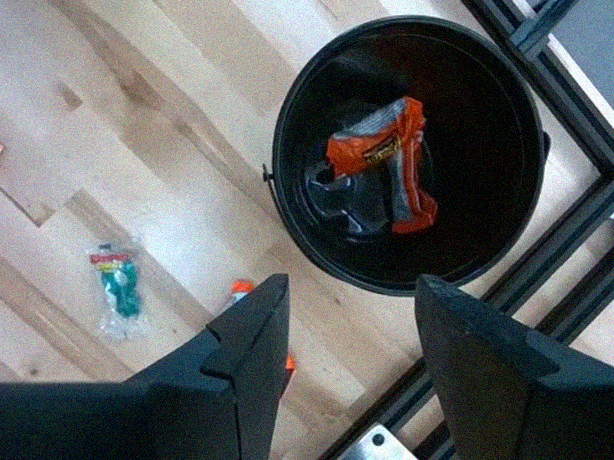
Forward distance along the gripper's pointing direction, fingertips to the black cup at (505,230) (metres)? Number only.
0.122
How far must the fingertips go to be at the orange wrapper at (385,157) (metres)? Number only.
0.213
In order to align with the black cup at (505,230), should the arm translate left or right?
right
